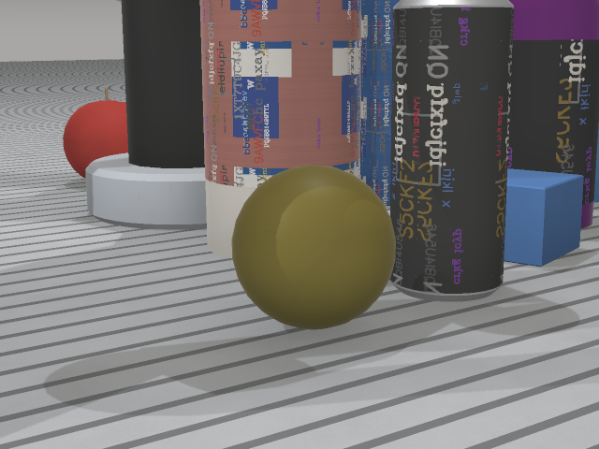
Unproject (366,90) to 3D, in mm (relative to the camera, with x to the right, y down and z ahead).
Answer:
(47, -94, 626)

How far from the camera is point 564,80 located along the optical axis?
1.735 ft

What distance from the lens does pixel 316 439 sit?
0.267m

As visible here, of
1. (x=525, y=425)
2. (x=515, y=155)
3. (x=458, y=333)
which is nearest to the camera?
(x=525, y=425)

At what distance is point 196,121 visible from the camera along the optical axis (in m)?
0.573

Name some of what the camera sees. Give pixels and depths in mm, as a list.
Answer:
- can (450,146): 385 mm

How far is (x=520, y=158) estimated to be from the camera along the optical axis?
0.544 metres

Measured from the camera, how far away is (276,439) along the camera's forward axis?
267 mm

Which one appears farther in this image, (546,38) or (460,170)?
(546,38)

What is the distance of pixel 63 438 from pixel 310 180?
0.440 ft

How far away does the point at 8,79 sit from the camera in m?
2.704

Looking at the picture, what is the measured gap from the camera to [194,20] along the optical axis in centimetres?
56.1

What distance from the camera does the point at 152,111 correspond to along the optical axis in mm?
575

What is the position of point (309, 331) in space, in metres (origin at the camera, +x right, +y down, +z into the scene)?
(0.004, 0.044, 0.364)

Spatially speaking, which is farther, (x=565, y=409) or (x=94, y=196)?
(x=94, y=196)

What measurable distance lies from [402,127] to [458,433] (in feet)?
0.541

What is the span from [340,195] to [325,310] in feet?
0.145

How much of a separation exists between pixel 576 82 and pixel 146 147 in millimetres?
270
